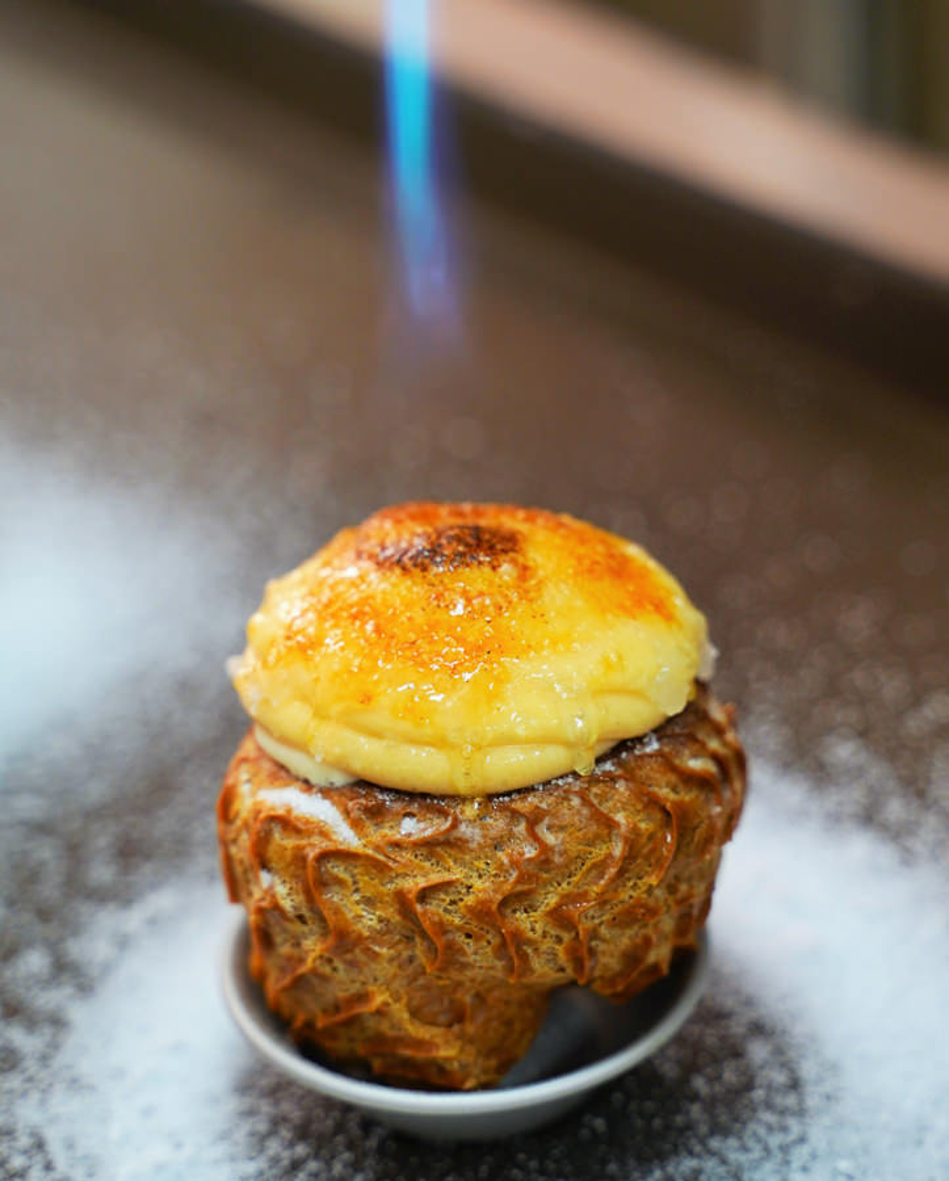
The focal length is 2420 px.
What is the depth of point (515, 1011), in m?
0.346
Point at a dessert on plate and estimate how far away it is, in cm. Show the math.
Position in the image: (470, 786)
Opposite edges: (376, 1074), (561, 515)
Size in the image = sqrt((561 - 376)**2 + (1074 - 515)**2) = 589 px
Physical size ~ 8.2 cm
Distance = focal length * physical size / size in the image = 2420 * 8.2 / 589 = 33.7 cm
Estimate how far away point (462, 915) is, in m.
0.329
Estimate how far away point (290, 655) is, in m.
0.340
